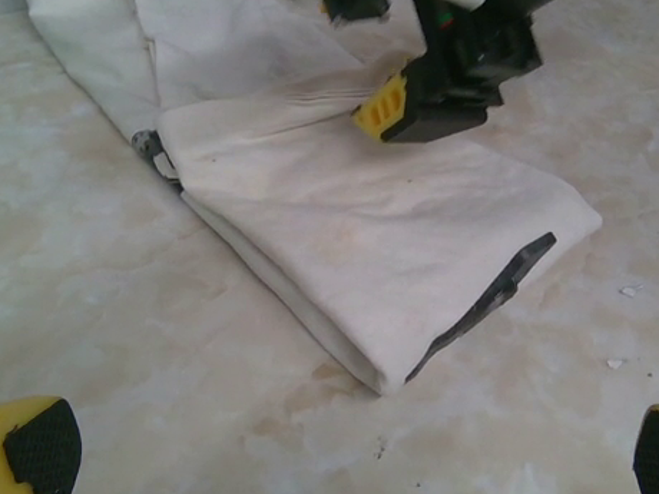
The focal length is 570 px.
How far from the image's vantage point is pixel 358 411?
0.250 metres

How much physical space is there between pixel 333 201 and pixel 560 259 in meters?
0.134

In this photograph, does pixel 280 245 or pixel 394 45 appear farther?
pixel 394 45

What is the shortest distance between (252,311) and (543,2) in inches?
7.60

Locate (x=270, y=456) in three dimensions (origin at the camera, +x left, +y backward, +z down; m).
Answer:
(0.024, -0.235, 0.085)

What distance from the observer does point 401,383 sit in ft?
0.789

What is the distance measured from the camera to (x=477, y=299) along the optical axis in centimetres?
26.6

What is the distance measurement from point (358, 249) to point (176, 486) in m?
0.128

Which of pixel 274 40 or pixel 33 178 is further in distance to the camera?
pixel 274 40

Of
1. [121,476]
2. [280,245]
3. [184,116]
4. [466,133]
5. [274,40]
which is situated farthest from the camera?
[274,40]

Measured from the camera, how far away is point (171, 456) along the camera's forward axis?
0.233 meters

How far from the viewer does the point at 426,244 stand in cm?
28.1

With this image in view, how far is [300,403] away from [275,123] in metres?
0.172

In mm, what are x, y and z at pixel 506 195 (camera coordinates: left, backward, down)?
(-100, -313, -29)

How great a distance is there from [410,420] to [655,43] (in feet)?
1.515

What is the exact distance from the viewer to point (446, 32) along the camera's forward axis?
23.2 centimetres

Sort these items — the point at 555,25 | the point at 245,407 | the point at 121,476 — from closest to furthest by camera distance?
the point at 121,476 < the point at 245,407 < the point at 555,25

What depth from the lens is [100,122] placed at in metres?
0.378

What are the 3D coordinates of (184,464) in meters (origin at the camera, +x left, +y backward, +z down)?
(0.058, -0.231, 0.087)

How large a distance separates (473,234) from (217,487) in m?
0.166

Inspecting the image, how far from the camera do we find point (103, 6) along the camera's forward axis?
436 millimetres

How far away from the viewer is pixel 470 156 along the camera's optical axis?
13.47 inches

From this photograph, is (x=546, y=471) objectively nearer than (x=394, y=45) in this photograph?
Yes
